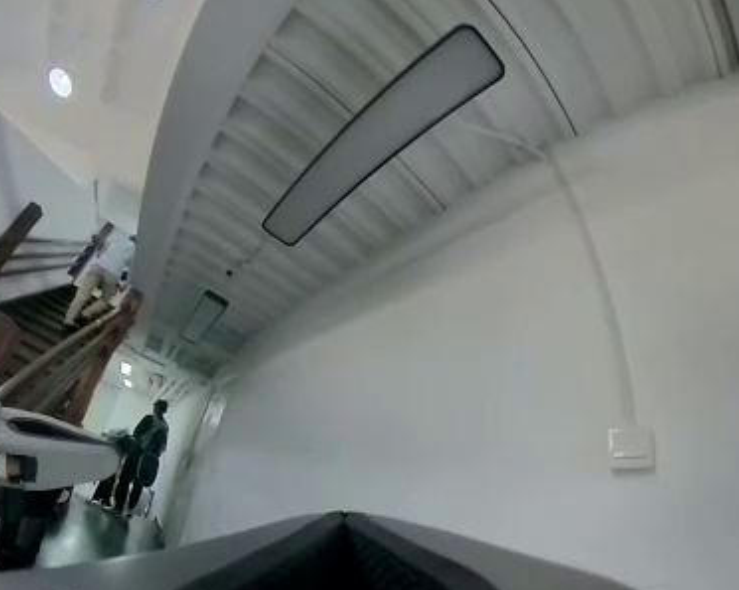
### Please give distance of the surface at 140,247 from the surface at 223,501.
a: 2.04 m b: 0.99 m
a

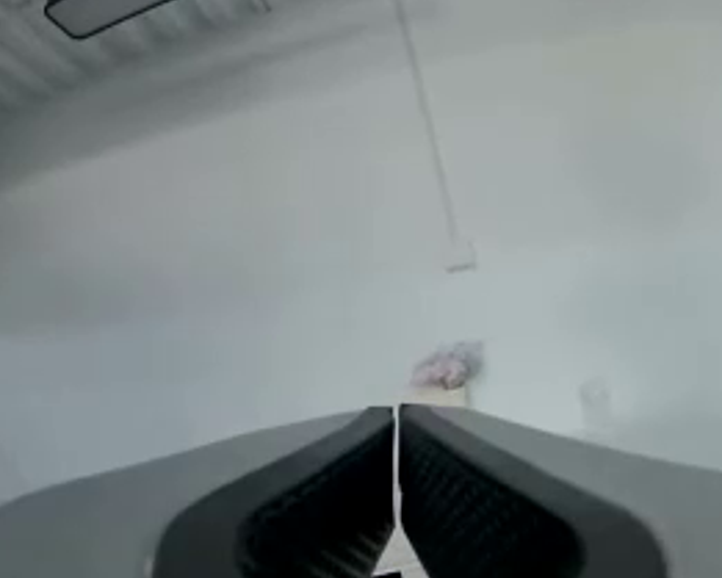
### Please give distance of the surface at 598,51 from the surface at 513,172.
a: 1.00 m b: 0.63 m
b

